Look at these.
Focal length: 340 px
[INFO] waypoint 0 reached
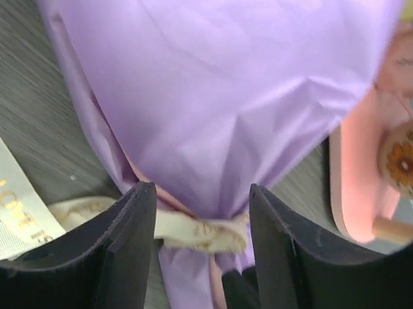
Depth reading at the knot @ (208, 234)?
The knot @ (208, 234) lies at roughly 23.3 centimeters from the camera.

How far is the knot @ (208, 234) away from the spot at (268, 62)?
Measured point to point, the knot @ (208, 234) and the spot at (268, 62) are 12.0 centimeters apart.

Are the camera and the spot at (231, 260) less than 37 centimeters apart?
Yes

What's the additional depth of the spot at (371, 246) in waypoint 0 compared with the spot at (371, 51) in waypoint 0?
The spot at (371, 246) in waypoint 0 is more remote from the camera than the spot at (371, 51) in waypoint 0 by 30.3 centimeters.

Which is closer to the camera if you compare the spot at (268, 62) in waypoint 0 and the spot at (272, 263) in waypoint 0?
Weighing the spot at (268, 62) in waypoint 0 against the spot at (272, 263) in waypoint 0 for camera distance, the nearer is the spot at (272, 263) in waypoint 0.

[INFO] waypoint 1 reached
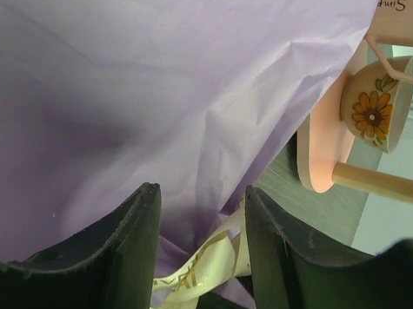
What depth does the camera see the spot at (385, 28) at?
The spot at (385, 28) sits 31.4 centimeters from the camera.

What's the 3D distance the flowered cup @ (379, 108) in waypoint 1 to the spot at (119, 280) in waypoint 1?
Taking depth into account, the flowered cup @ (379, 108) in waypoint 1 and the spot at (119, 280) in waypoint 1 are 35.4 centimeters apart.

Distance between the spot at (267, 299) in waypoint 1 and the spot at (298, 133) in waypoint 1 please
The Euclidean distance from the spot at (267, 299) in waypoint 1 to the spot at (298, 133) in waypoint 1 measures 28.9 centimeters.

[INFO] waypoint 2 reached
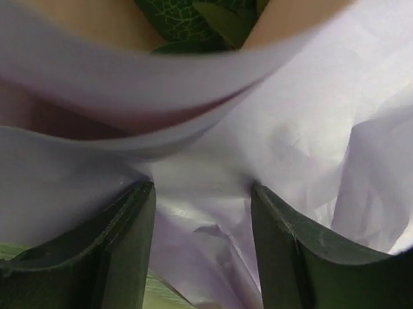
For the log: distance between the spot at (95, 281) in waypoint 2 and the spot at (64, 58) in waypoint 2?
The direct distance between the spot at (95, 281) in waypoint 2 and the spot at (64, 58) in waypoint 2 works out to 6.4 centimeters.

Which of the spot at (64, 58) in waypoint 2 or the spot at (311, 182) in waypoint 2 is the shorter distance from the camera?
The spot at (64, 58) in waypoint 2 and the spot at (311, 182) in waypoint 2 differ in depth, and the closer of them is the spot at (64, 58) in waypoint 2.

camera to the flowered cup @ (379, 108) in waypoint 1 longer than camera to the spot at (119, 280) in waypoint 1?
Yes

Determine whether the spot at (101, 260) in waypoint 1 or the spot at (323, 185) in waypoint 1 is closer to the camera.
For the spot at (101, 260) in waypoint 1 versus the spot at (323, 185) in waypoint 1, closer to the camera is the spot at (101, 260) in waypoint 1.

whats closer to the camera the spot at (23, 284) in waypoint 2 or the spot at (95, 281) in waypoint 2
Of the spot at (23, 284) in waypoint 2 and the spot at (95, 281) in waypoint 2, the one in front from the camera's view is the spot at (23, 284) in waypoint 2.

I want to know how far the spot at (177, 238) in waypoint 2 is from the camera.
The z-distance from the camera to the spot at (177, 238) in waypoint 2 is 15.3 centimeters.

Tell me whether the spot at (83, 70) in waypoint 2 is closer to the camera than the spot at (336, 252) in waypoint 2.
No

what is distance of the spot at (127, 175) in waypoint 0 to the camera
The image puts the spot at (127, 175) in waypoint 0 at a depth of 21.0 centimeters.

